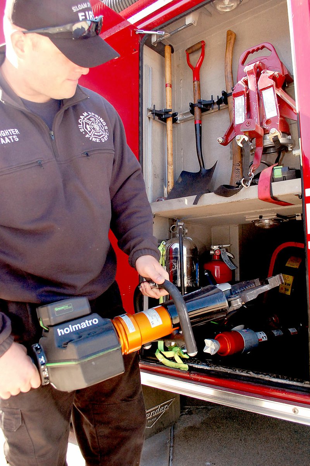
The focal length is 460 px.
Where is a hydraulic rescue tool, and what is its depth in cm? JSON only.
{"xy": [125, 333], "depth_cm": 135.6}
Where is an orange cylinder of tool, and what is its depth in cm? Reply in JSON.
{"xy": [142, 327], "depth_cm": 138.6}
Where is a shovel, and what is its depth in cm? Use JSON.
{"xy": [203, 174], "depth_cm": 253.9}
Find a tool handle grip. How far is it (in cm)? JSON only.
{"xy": [230, 103], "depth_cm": 253.3}
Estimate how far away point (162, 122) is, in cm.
282.0
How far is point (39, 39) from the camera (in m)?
1.35
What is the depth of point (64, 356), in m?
1.21
